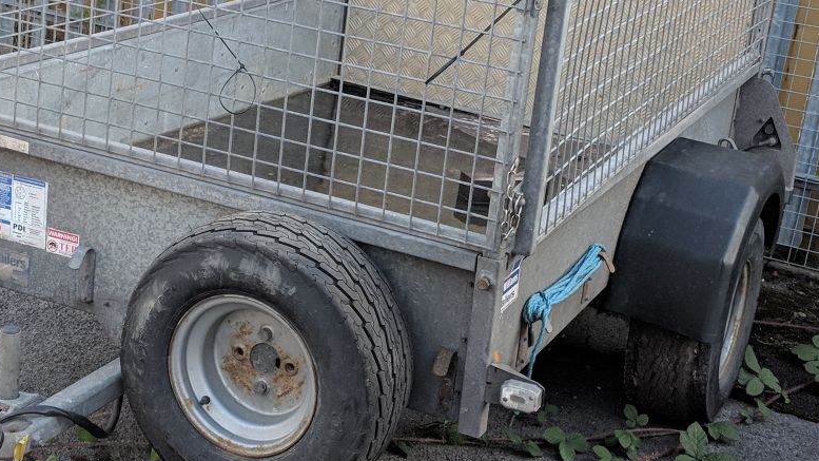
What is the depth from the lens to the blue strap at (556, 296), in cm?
412.9
